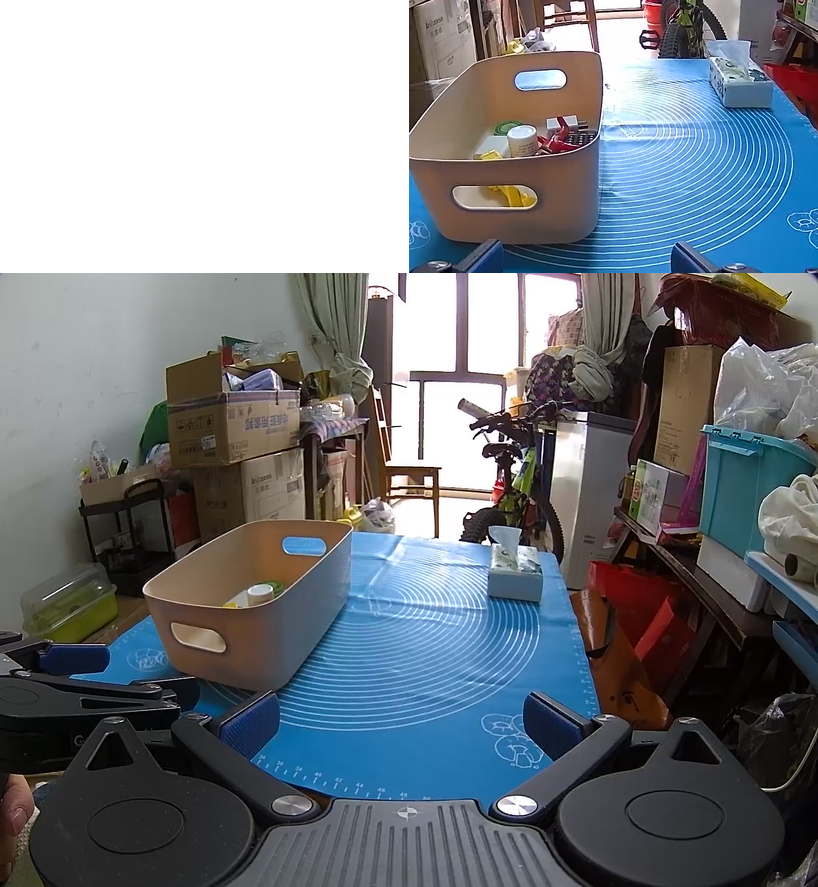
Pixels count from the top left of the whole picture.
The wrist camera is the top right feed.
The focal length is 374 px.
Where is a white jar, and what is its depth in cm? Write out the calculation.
Position in the image: (522, 140)
Opposite edges: (508, 144), (538, 138)
Size in the image = sqrt((538 - 508)**2 + (144 - 138)**2) = 31 px
Physical size ~ 3.7 cm
Depth = focal length * physical size / size in the image = 374 * 3.7 / 31 = 44.6 cm
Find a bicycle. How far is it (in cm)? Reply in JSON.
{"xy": [681, 7], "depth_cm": 117.2}
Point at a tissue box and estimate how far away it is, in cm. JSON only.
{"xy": [739, 80], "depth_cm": 58.1}
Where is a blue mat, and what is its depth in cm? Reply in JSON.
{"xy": [689, 172], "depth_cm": 46.3}
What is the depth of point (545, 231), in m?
0.353
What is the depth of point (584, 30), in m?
2.675
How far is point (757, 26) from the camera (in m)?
1.499
